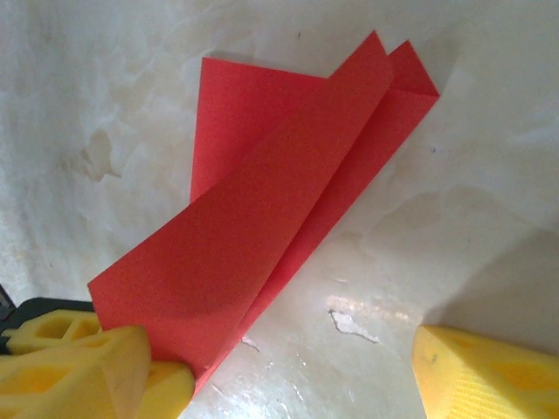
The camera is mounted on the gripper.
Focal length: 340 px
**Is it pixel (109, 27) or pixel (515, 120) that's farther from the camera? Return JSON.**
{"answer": "pixel (109, 27)"}

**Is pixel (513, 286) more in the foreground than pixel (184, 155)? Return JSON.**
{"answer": true}

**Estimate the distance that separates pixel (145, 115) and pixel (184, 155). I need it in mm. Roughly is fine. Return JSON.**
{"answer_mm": 31}

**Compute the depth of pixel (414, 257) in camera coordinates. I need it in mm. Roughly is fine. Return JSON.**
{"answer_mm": 90}

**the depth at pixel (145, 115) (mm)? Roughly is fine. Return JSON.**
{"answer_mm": 152}

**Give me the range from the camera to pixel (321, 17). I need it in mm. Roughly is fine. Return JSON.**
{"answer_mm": 91}

